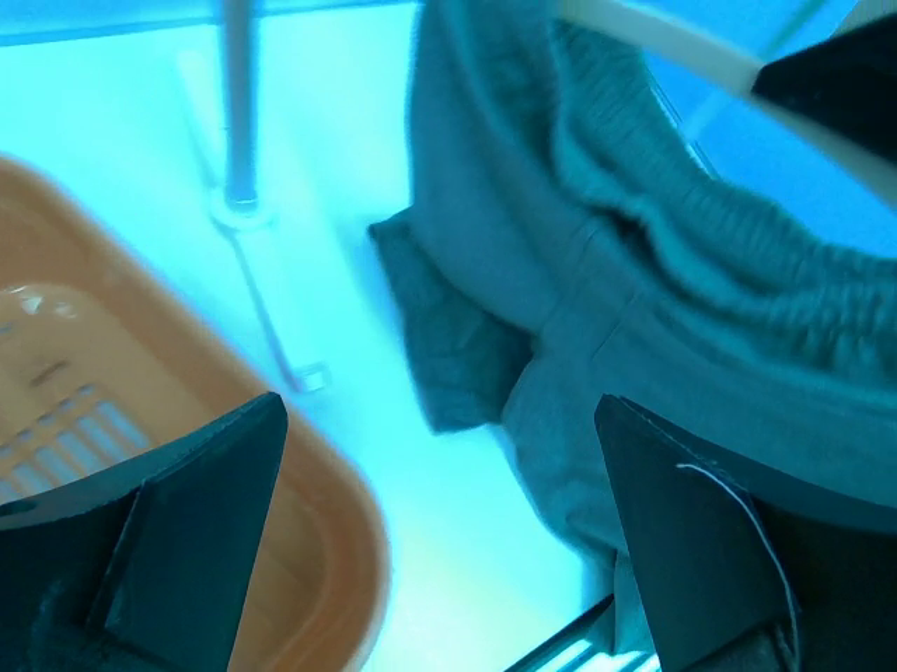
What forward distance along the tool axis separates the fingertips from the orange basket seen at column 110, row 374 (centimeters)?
17.0 centimeters along the approach axis.

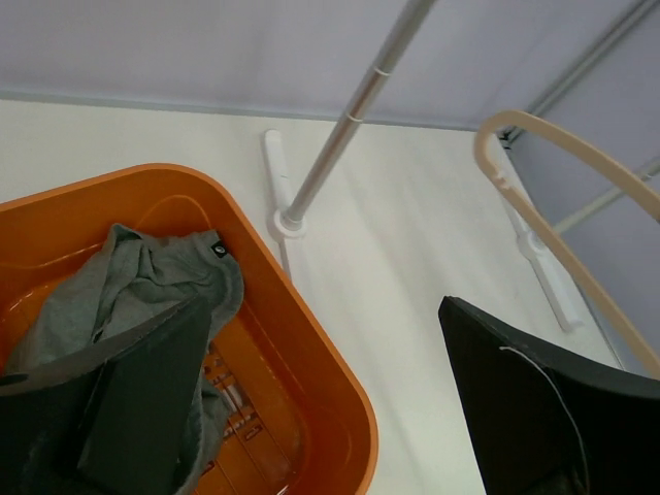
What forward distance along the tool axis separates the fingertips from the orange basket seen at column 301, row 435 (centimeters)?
6.3 centimeters along the approach axis.

